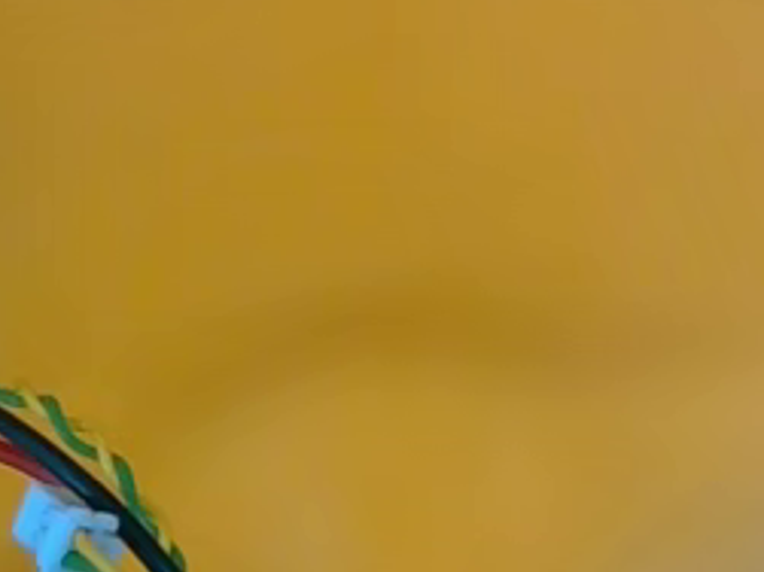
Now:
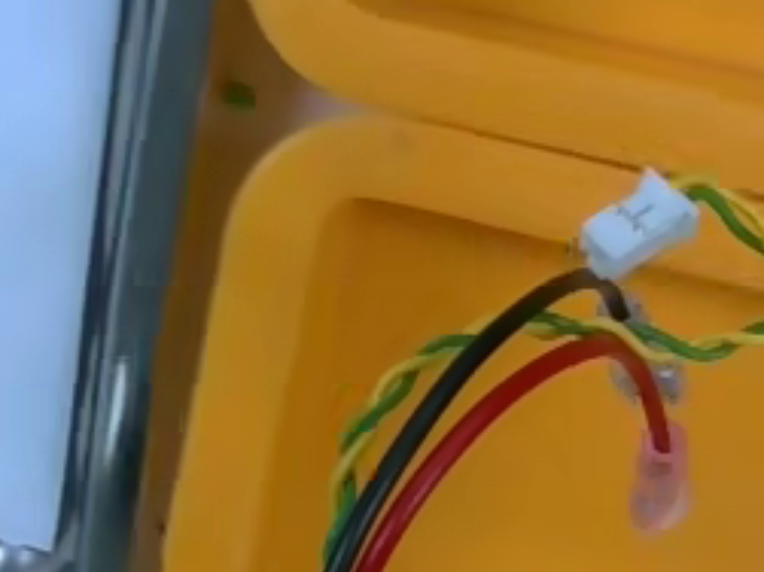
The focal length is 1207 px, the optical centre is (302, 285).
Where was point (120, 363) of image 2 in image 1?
out of view
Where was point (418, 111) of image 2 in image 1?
out of view
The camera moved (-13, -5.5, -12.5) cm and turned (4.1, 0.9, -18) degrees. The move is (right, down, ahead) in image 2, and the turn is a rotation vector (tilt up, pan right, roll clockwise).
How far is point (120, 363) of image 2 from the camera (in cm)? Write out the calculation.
In image 1: out of view, so can't triangulate
Depth ~ 27.0 cm
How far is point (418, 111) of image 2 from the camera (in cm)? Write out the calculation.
In image 1: out of view, so can't triangulate
Depth ~ 21.0 cm
